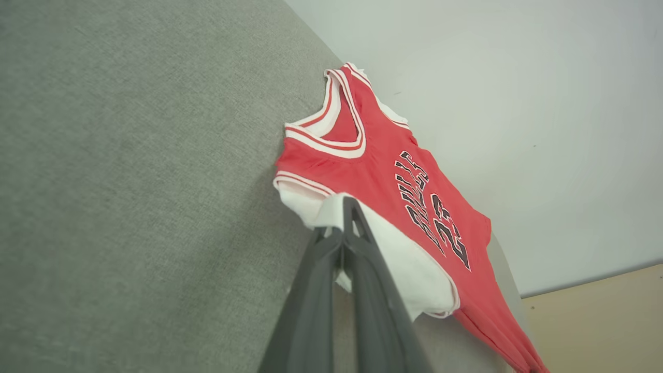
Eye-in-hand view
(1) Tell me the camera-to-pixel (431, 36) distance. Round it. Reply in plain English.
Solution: The distance between the lens and pixel (431, 36) is 55 cm.
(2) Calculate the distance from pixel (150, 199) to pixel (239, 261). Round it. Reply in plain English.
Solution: Pixel (239, 261) lies at a distance from pixel (150, 199) of about 6 cm.
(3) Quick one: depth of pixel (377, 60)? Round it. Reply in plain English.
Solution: From the lens, pixel (377, 60) is about 60 cm away.
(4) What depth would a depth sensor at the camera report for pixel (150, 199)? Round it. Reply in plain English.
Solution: Along the camera's viewing axis, pixel (150, 199) is 13 cm out.
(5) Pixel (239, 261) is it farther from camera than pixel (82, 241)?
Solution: yes
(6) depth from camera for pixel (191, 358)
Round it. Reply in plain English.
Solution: The estimated depth of pixel (191, 358) from the camera is 11 cm.
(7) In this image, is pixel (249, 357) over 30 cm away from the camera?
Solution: no
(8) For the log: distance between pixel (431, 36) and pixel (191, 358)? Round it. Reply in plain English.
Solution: The 3D distance between pixel (431, 36) and pixel (191, 358) comes to 66 cm.
